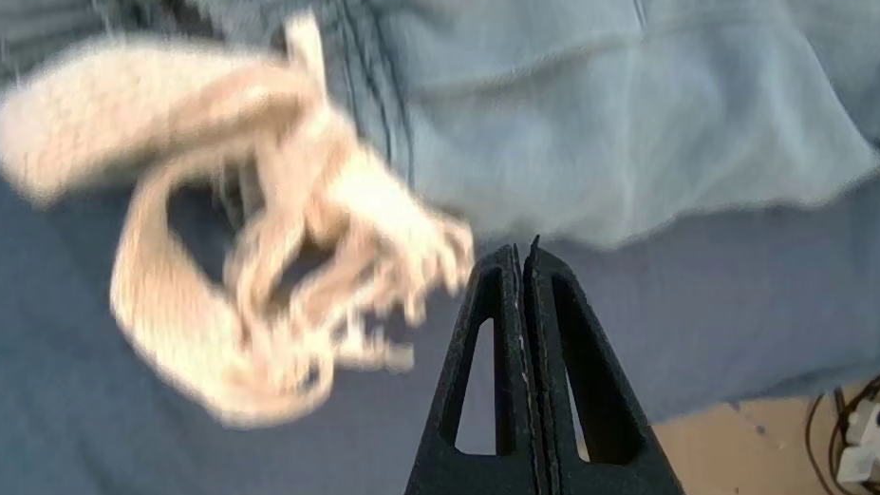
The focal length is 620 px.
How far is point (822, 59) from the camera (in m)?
0.257
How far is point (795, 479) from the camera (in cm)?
105.9
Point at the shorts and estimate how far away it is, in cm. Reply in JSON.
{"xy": [637, 101], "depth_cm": 21.5}
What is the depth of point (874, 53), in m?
0.264
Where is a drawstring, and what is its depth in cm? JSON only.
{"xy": [265, 252], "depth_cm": 16.6}
